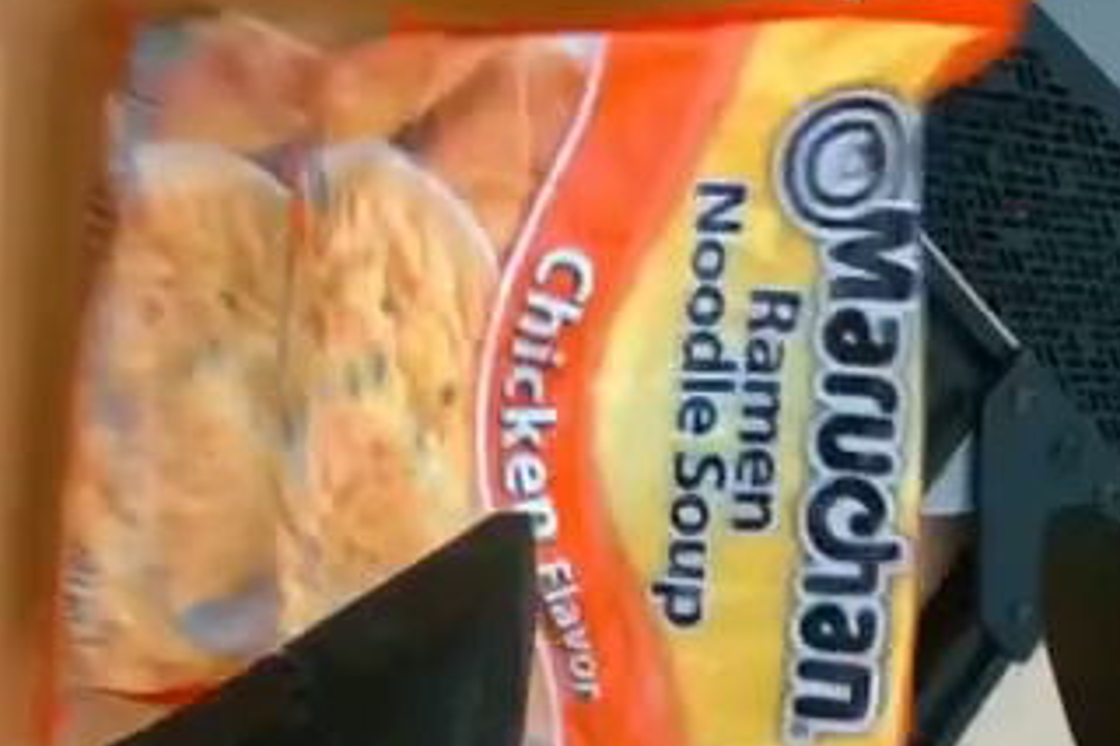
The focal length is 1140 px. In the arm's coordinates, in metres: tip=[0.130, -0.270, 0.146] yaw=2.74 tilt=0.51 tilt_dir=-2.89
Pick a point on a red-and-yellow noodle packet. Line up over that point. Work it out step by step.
Red-and-yellow noodle packet: at (593, 299)
Where the gripper would land: (572, 465)
Offset right in the image ≈ 0.004 m
Offset up in the image ≈ 0.024 m
Image right, in the arm's axes = (cos(yaw), sin(yaw)) = (cos(2.74), sin(2.74)) = (-0.920, 0.391)
Image up, in the arm's axes = (-sin(yaw), cos(yaw)) = (-0.391, -0.920)
Move = offset right × image right + offset up × image up = 0.004 × (-0.920, 0.391) + 0.024 × (-0.391, -0.920) = (-0.013, -0.021) m
Goal = tip + move = (0.130, -0.270) + (-0.013, -0.021) = (0.117, -0.291) m
Distance to move = √((-0.013)² + (-0.021)²) = 0.025 m
Lined up to begin with (within 0.02 m)? 0.025 ≥ 0.02, so no
